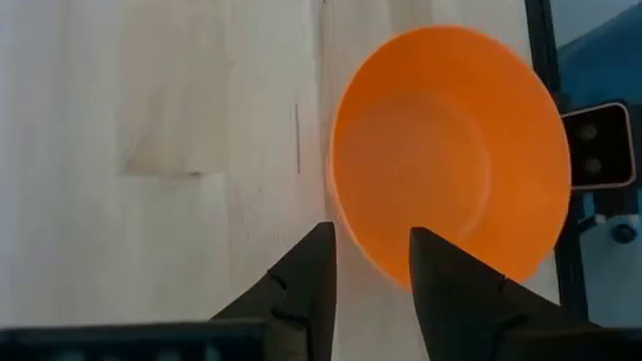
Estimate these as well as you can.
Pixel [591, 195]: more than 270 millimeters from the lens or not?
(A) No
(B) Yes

(A)

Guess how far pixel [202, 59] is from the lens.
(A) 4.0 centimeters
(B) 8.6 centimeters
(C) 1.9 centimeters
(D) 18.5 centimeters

(D)

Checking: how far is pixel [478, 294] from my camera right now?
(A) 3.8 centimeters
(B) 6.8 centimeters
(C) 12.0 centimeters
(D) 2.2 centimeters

(B)

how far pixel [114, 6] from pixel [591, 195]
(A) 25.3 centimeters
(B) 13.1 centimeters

(A)

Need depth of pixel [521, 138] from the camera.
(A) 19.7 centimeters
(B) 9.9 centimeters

(A)

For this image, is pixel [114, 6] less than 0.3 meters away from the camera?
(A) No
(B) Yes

(B)

